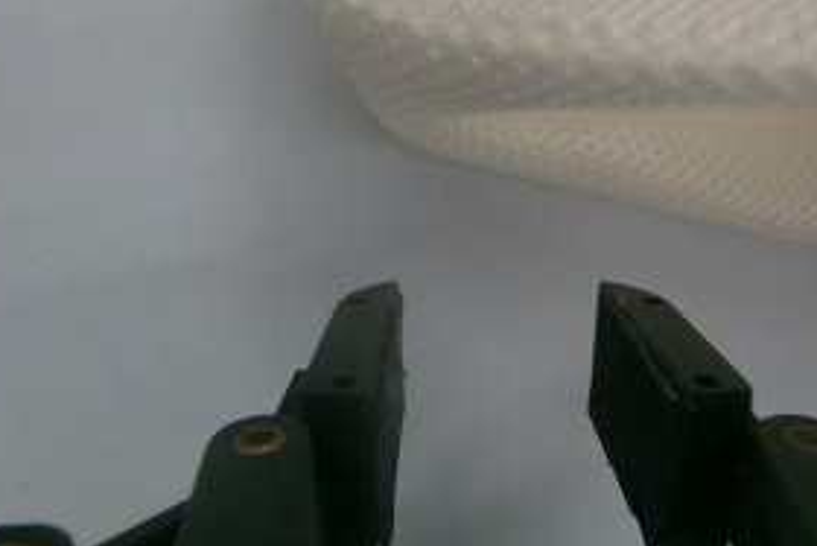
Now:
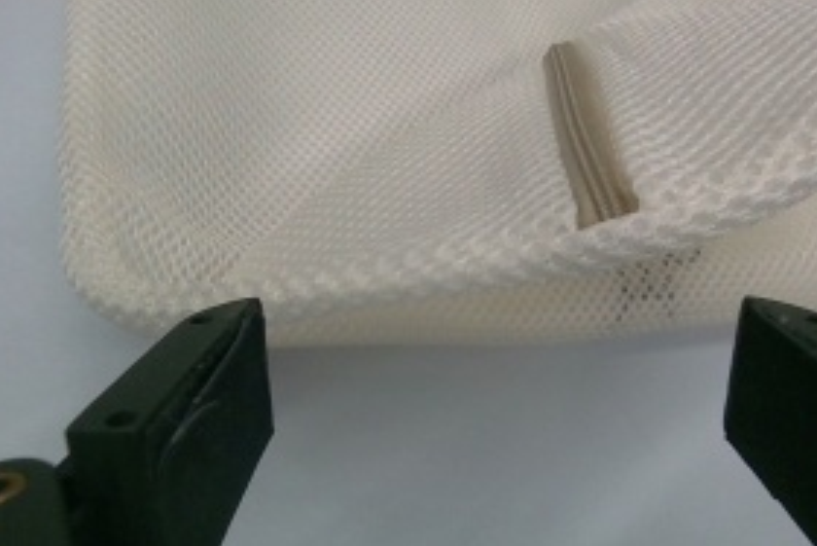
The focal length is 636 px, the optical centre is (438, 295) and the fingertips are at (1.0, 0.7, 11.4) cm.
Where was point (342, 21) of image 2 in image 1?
out of view
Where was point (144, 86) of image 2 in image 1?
out of view
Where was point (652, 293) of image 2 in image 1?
out of view
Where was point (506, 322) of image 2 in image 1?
[754, 199]
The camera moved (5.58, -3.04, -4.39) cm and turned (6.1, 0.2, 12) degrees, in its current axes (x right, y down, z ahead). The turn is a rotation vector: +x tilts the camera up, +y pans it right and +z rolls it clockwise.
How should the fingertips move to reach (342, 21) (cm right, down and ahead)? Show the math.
In image 1: out of view, so can't triangulate
Depth: about 26.5 cm
Right of the camera = (x - centre x) * depth / focal length = (342 - 438) * 26.5 / 636 = -4.0 cm
Down from the camera = (y - centre y) * depth / focal length = (21 - 295) * 26.5 / 636 = -11.4 cm
From the fingertips = (right, down, depth) - fingertips = (-4.0, -11.4, 26.5) - (1.0, 0.7, 11.4) = (-5.0, -12.1, 15.1) cm
Would the fingertips close on that exact spot? no
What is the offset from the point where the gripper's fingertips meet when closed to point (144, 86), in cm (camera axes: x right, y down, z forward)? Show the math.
In image 1: out of view, so can't triangulate
Depth: about 20.9 cm
Right of the camera = (x - centre x) * depth / focal length = (144 - 438) * 20.9 / 636 = -9.7 cm
Down from the camera = (y - centre y) * depth / focal length = (86 - 295) * 20.9 / 636 = -6.9 cm
From the fingertips = (right, down, depth) - fingertips = (-9.7, -6.9, 20.9) - (1.0, 0.7, 11.4) = (-10.7, -7.6, 9.5) cm
Would the fingertips close on that exact spot? no
